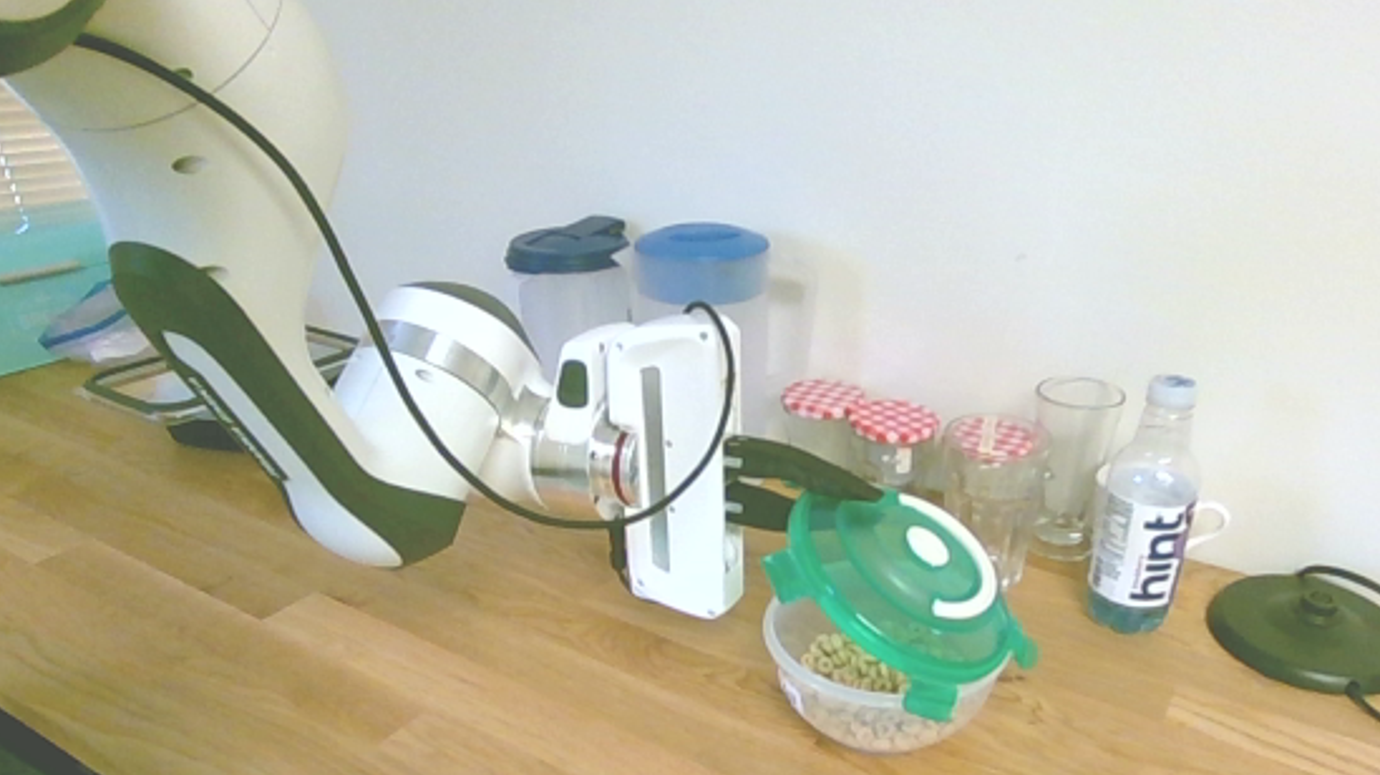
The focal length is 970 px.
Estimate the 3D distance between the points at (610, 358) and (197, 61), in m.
0.273
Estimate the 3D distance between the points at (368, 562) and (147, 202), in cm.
23.7
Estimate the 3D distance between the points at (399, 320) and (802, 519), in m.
0.266
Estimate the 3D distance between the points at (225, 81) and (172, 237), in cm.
7.0
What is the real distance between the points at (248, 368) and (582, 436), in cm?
21.2
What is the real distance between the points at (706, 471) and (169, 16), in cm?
34.9
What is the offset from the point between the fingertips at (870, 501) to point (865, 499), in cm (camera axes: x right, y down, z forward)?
-0.4, -0.1, -1.2
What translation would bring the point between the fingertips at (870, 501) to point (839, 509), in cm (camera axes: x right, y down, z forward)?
-1.9, 0.5, -0.2
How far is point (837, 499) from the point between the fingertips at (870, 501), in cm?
2.2
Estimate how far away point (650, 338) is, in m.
0.583
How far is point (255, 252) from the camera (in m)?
0.408
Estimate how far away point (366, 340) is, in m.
0.574
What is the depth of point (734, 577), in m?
0.667
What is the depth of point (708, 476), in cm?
61.2
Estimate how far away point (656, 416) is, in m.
0.612
